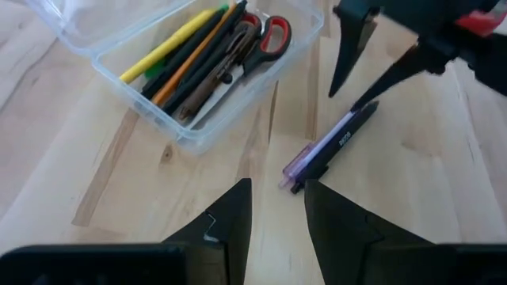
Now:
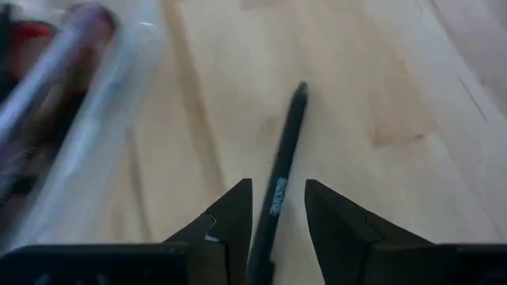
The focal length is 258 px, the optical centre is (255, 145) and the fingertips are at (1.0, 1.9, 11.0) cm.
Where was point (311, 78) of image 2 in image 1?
[382, 101]
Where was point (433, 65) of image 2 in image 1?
[454, 125]
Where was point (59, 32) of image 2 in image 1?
[260, 23]
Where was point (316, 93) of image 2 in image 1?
[381, 108]
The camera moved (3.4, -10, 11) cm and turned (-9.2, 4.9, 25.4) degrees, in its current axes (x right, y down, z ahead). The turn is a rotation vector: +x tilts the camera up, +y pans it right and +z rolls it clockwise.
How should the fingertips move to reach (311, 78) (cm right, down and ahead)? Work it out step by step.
Same point in image 1: (382, 101)
Lens distortion: small
With the camera's turn undone = (382, 101) rotated by (9.2, -4.9, -25.4) degrees = (322, 13)
Disparity in y = 13 − 78 = -65 px
Pixels from centre = 13 − 145 = -132 px
Depth = (focal length × move down − pixels from centre × move ahead) ÷ disparity = (258 × (-10) − (-132) × 11) ÷ (-65) = (-2580 − (-1452)) ÷ (-65) = -1128 ÷ (-65) = 17.4 cm
Right of the camera = (x − centre x) × depth ÷ focal length = (311 − 255) × 17.4 ÷ 258 = 3.8 cm
Down from the camera = (y − centre y) × depth ÷ focal length = (78 − 145) × 17.4 ÷ 258 = -4.5 cm
From the fingertips = (right, down, depth) − fingertips = (3.8, -4.5, 17.4) − (1.0, 1.9, 11.0) = (2.8, -6.4, 6.4) cm
Is that point where the fingertips would close? no
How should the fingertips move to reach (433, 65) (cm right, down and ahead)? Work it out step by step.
Same point in image 1: (454, 125)
Lens distortion: small
With the camera's turn undone = (454, 125) rotated by (9.2, -4.9, -25.4) degrees = (395, 7)
Disparity in y = 7 − 65 = -58 px
Pixels from centre = 7 − 145 = -138 px
Depth = (focal length × move down − pixels from centre × move ahead) ÷ disparity = (258 × (-10) − (-138) × 11) ÷ (-58) = (-2580 − (-1518)) ÷ (-58) = -1062 ÷ (-58) = 18.3 cm
Right of the camera ≈ 12.8 cm
Down from the camera ≈ -5.8 cm
From the fingertips = (right, down, depth) − fingertips = (12.8, -5.8, 18.3) − (1.0, 1.9, 11.0) = (11.8, -7.7, 7.3) cm
Is that point where the fingertips would close? no
